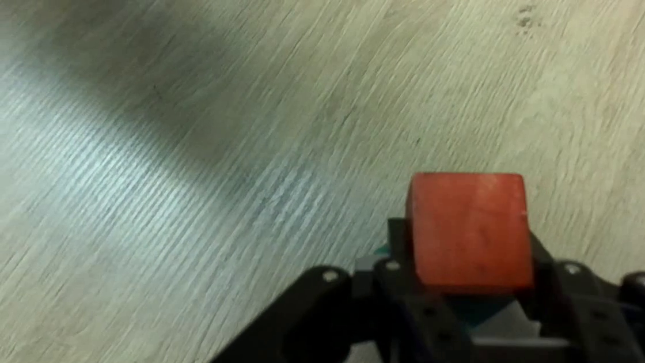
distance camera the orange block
14.7 centimeters
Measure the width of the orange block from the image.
3.9 centimeters
